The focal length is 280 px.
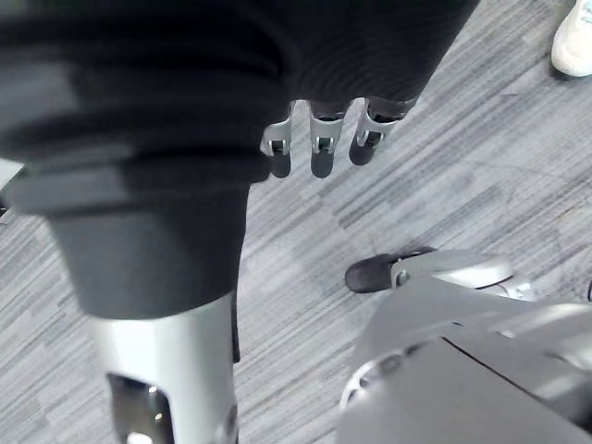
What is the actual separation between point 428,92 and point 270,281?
0.515 metres

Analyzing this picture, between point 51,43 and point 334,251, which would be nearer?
point 51,43

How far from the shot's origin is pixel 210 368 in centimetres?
6.8

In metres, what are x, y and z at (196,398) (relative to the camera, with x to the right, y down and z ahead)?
(-0.022, 0.039, 0.066)

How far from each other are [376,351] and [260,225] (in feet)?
1.595

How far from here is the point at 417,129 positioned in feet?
1.869

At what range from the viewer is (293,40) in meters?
0.061

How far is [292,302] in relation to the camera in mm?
610

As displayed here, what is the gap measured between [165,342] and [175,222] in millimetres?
28

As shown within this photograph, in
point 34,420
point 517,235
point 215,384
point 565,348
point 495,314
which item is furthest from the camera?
point 34,420

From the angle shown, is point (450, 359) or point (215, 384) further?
point (450, 359)

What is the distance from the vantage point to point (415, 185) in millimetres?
560

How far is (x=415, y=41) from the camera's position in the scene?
0.227ft

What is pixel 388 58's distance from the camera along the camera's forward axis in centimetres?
7.4

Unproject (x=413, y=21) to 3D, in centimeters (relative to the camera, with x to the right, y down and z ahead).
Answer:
(2.8, -4.8, 6.3)

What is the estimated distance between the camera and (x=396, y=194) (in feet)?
1.868

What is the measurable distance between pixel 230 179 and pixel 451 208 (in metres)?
0.581

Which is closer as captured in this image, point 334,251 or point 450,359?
point 450,359

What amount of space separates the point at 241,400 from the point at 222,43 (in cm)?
70.6

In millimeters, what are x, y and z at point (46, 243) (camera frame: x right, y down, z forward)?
(-741, 32, 852)

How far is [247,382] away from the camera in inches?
24.47

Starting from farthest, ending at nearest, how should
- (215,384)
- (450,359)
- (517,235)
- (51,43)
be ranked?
(517,235) → (450,359) → (215,384) → (51,43)

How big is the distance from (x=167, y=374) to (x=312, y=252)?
21.71 inches
